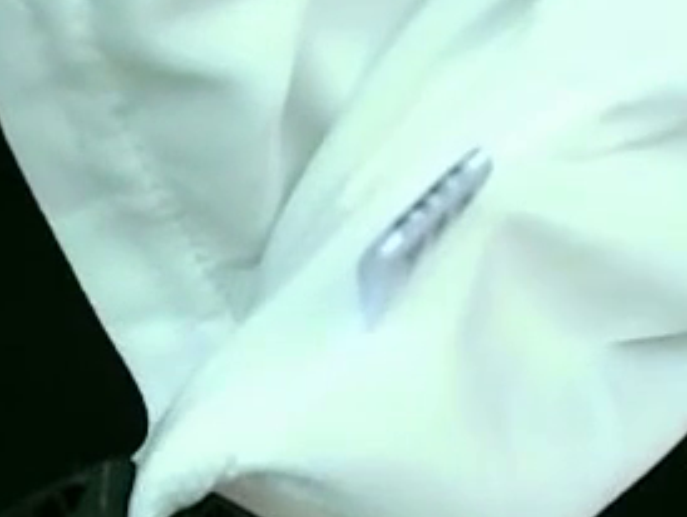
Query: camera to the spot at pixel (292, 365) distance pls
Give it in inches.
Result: about 5.4 in
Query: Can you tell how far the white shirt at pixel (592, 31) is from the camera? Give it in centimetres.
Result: about 14.4 cm
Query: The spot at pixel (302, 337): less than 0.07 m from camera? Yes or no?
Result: no
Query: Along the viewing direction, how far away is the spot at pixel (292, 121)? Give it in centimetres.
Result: about 14.4 cm
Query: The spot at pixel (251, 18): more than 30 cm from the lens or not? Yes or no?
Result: no
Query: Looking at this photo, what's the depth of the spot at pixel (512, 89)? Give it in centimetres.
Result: about 14.4 cm
